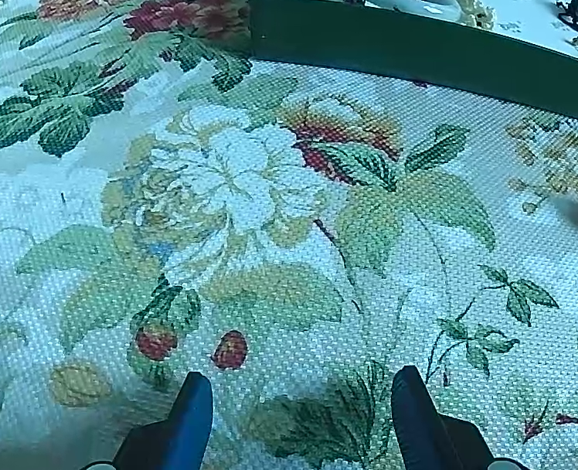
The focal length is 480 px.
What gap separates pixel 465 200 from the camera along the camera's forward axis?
174 millimetres

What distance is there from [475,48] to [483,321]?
12.6 centimetres

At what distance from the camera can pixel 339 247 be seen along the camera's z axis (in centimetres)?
15.7

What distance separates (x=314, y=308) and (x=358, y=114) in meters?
0.10

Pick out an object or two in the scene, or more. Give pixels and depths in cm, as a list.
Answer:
- box (491, 58): 19.5 cm

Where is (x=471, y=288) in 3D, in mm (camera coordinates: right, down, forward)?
(61, 18, 150)

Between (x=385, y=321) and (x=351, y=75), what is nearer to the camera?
(x=385, y=321)

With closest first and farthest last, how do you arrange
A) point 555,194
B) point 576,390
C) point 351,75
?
point 576,390 < point 555,194 < point 351,75

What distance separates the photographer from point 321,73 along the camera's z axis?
214 mm

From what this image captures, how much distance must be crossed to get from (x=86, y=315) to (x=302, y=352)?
68mm

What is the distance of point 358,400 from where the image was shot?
0.13m

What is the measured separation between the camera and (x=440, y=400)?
0.417ft

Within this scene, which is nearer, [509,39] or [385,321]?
[385,321]

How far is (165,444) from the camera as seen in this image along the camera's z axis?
0.271 ft

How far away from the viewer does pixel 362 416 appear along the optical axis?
4.89 inches

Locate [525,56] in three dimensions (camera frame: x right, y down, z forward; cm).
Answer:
(10.9, -8.5, 19.0)

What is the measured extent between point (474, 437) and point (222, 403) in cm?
7.0

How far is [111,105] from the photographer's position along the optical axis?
0.641 ft
